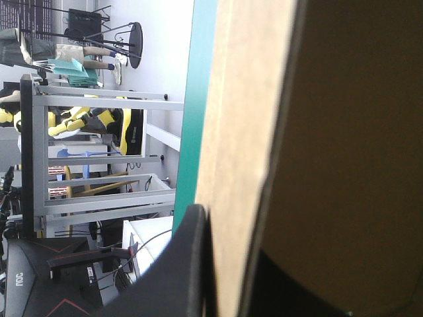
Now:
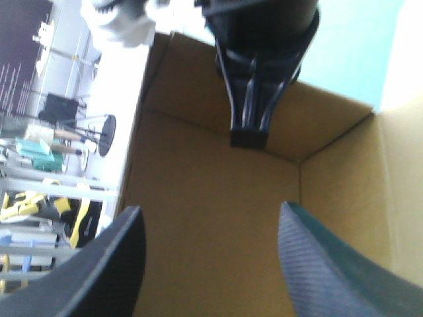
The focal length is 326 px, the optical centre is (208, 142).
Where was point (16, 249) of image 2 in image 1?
[74, 159]
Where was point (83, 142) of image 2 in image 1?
[113, 56]
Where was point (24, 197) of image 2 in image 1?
[69, 113]
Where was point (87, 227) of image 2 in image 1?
[133, 136]
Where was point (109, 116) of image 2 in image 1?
[134, 24]
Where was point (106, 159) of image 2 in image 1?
[138, 70]
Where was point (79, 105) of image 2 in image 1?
[102, 18]
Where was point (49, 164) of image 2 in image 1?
[85, 81]
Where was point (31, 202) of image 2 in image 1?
[76, 118]
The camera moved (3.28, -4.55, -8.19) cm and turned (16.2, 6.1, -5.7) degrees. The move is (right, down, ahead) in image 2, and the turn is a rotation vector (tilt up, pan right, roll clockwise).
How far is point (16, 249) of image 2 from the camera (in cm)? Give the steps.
Same point in image 1: (74, 159)
Lens distortion: small
Corrected for the turn = (74, 159) rotated by (-16.2, -6.1, 5.7) degrees = (17, 242)
Disparity in y = 242 − 249 = -7 px, too small to triangulate
Estimated depth ≈ 243.1 cm
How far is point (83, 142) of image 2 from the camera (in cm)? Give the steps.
Same point in image 1: (113, 56)
Lens distortion: small
Corrected for the turn = (113, 56) rotated by (-16.2, -6.1, 5.7) degrees = (83, 138)
Disparity in y = 138 − 142 = -4 px, too small to triangulate
Estimated depth ≈ 422.1 cm
